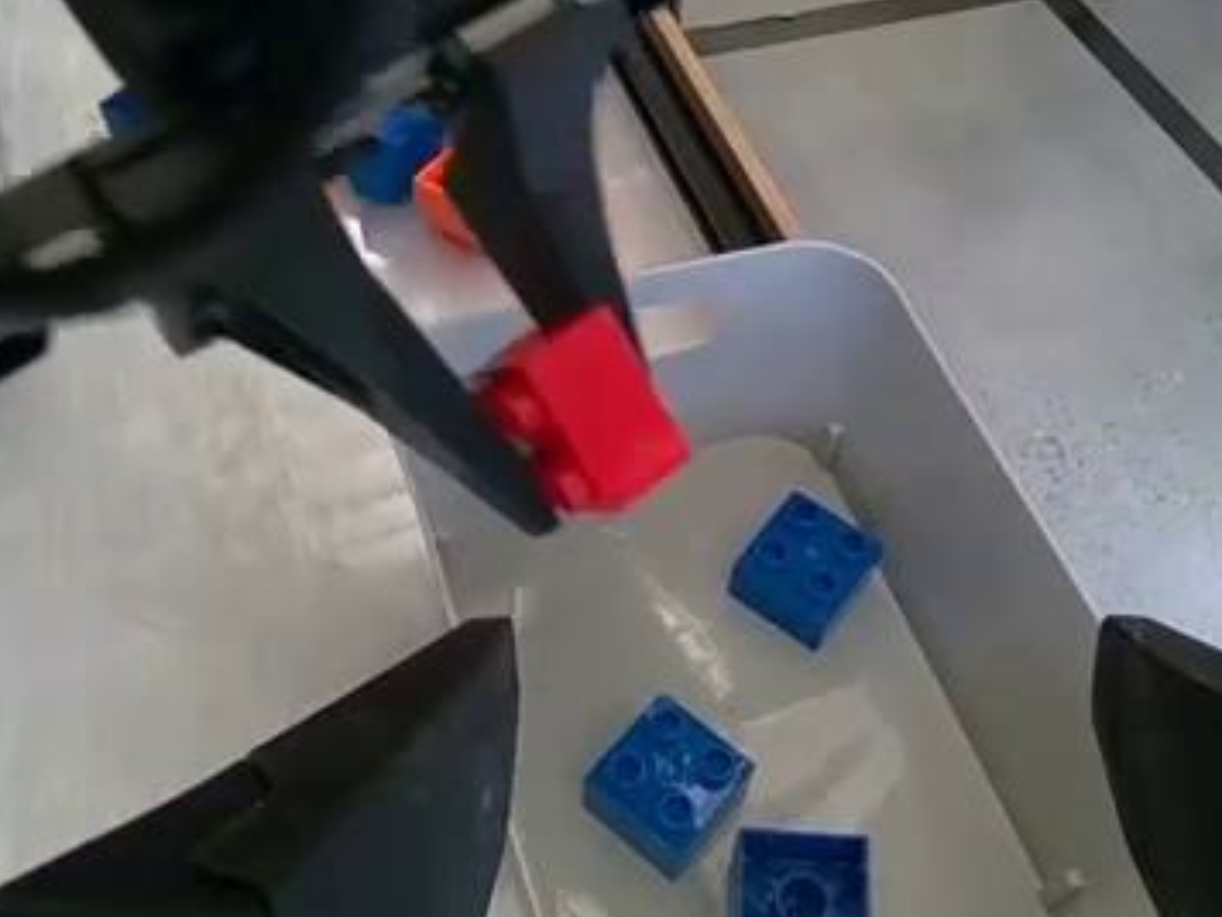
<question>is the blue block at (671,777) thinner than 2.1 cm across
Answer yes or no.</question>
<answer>no</answer>
